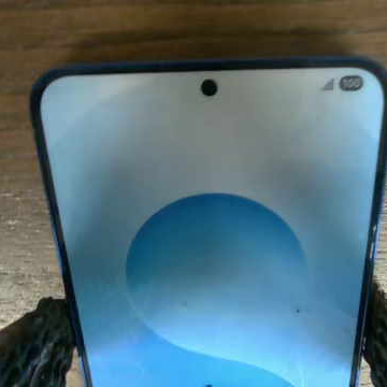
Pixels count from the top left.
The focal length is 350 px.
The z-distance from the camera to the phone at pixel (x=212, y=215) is 2.9 inches.
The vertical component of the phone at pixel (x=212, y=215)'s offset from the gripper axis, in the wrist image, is 1.4 inches up.
